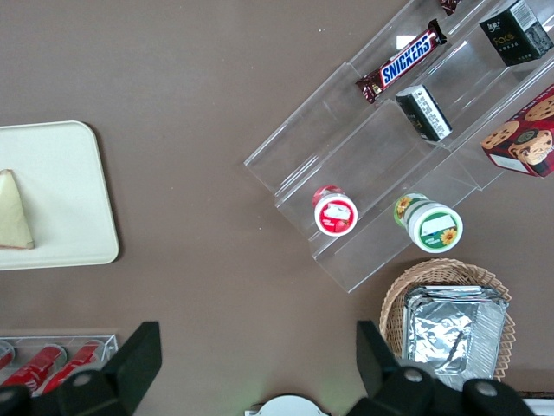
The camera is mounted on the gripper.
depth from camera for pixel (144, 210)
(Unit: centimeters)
60.6 centimeters.
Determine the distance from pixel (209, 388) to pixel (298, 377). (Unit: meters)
0.184 meters.
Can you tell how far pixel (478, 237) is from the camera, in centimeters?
60.5 centimeters.
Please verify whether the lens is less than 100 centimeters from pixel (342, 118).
Yes.
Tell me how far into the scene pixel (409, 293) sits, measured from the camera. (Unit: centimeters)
59.5 centimeters.
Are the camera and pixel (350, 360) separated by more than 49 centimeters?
Yes.
